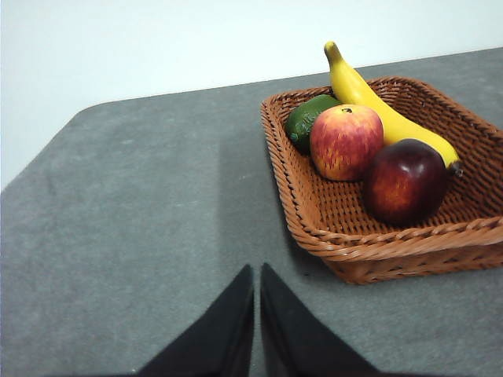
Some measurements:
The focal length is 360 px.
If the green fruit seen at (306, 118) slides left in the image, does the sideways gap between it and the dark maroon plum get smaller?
no
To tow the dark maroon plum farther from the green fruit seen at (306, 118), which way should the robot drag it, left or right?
right
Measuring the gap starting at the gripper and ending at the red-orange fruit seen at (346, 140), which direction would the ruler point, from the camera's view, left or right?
right
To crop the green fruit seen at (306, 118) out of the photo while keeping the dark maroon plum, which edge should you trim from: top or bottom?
top
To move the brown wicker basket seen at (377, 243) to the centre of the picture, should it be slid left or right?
left
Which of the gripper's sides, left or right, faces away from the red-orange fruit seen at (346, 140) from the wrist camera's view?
left
